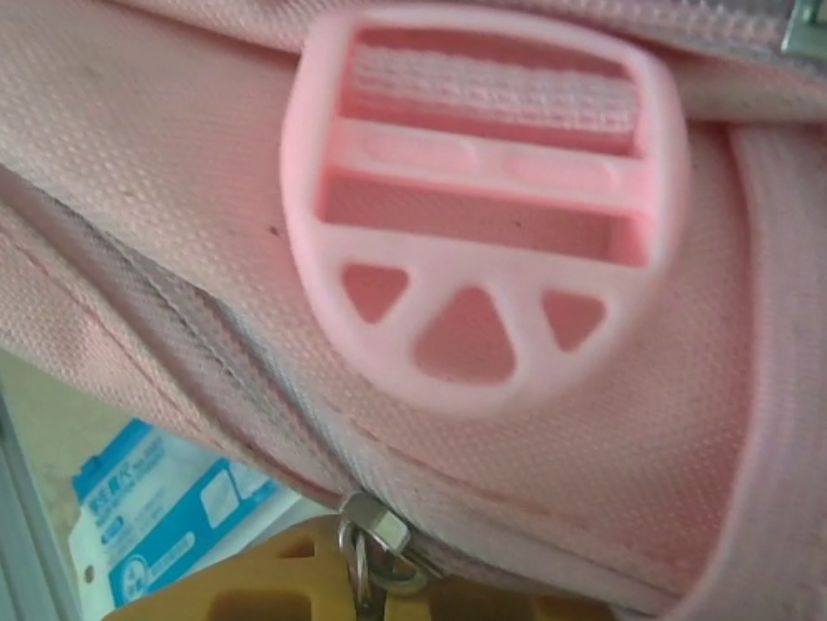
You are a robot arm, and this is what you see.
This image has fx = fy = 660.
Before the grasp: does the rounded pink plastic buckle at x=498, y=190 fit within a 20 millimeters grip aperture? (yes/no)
no

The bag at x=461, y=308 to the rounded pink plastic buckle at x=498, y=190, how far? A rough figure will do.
approx. 12 millimeters

